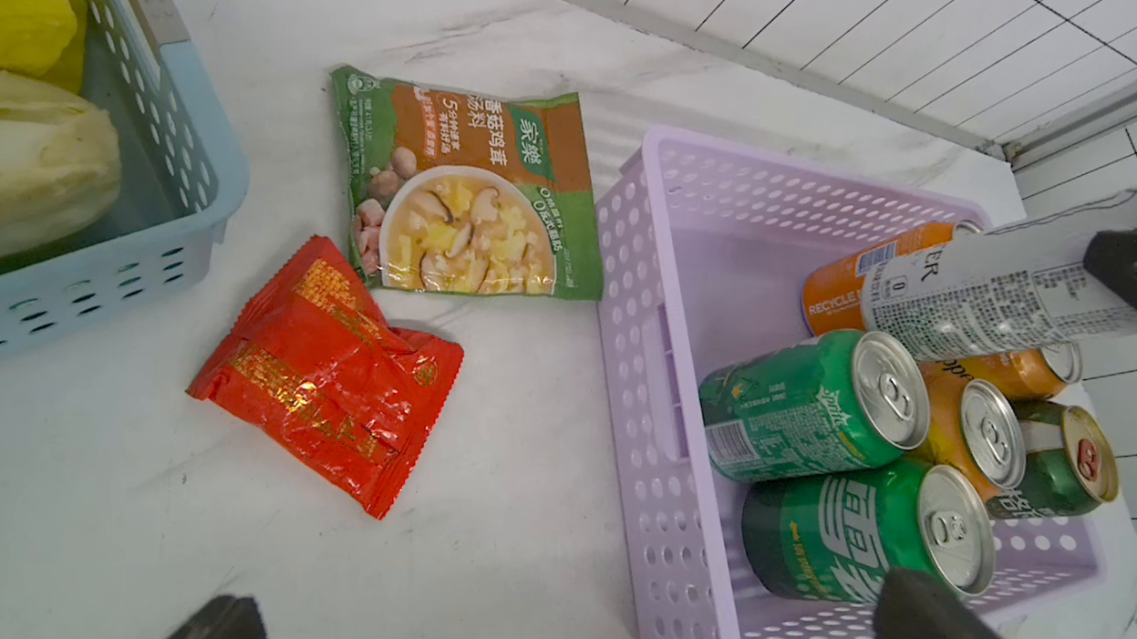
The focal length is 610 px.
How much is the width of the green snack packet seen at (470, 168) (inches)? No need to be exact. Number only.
6

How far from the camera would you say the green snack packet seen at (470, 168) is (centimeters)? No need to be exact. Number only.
35

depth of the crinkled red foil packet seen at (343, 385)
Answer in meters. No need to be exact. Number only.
0.27

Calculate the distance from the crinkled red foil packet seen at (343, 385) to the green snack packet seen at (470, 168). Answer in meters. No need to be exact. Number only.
0.14

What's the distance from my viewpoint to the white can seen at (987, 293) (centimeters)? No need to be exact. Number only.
30

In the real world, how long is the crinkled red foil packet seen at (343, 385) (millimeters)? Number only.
99

